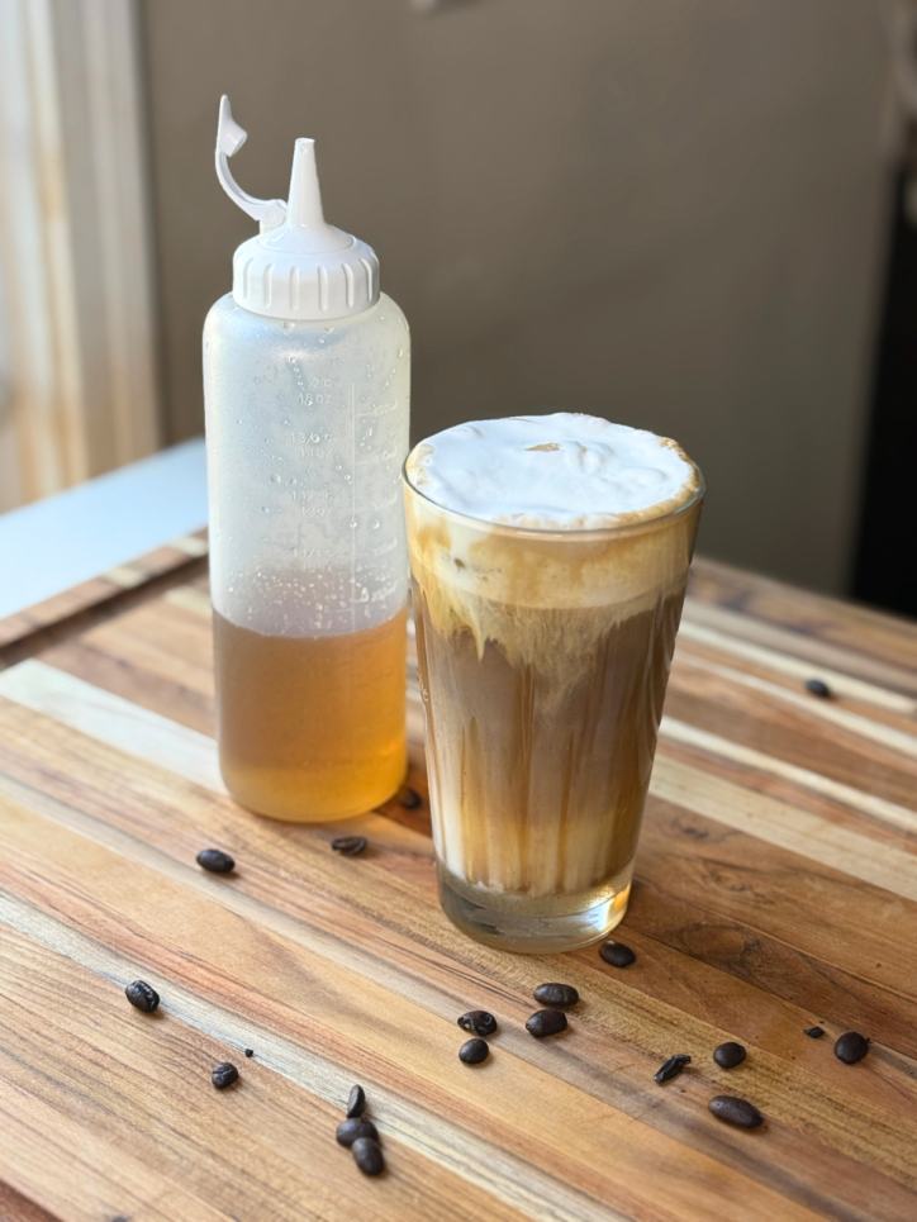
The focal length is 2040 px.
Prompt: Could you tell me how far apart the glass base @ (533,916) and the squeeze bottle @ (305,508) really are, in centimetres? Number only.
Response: 15.1

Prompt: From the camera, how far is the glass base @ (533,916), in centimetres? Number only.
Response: 64.7

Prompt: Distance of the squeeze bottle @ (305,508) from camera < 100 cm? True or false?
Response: True

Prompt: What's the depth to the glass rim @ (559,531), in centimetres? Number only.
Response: 57.8

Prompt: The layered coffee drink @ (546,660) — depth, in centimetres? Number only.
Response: 60.1

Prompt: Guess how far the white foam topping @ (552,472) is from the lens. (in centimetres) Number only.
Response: 60.9

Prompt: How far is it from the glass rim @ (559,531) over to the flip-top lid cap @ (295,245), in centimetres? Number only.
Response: 13.3

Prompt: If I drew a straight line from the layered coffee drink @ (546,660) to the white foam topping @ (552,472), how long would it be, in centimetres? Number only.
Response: 5.6

